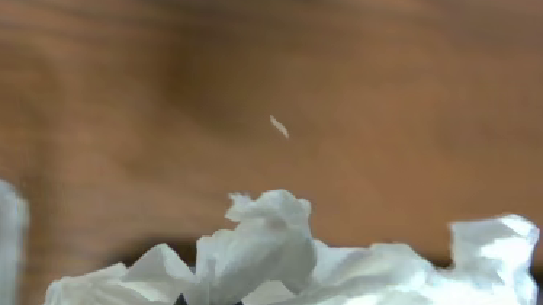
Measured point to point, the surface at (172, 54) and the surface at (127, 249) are 5 inches apart.
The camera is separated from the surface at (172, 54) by 11 inches.
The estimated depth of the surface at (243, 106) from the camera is 11 inches.
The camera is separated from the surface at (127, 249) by 10 inches.
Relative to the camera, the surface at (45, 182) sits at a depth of 10 inches.
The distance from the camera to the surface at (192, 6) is 11 inches.
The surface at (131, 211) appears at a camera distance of 11 inches.
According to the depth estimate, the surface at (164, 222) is 11 inches from the camera.
